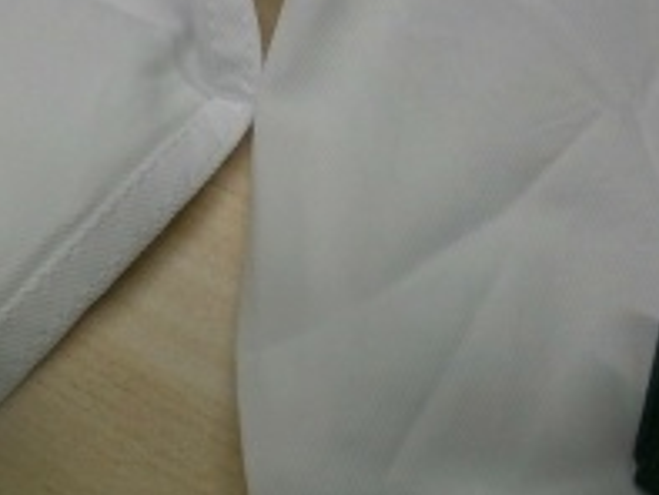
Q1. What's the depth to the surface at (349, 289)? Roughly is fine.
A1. I'd say 12 cm.

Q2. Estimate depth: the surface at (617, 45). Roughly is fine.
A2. About 15 cm from the camera.

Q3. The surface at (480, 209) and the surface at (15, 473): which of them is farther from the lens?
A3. The farther one is the surface at (480, 209).

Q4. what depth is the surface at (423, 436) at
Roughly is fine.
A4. The depth is 11 cm.

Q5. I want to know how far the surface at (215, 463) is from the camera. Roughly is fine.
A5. It's about 11 cm away.

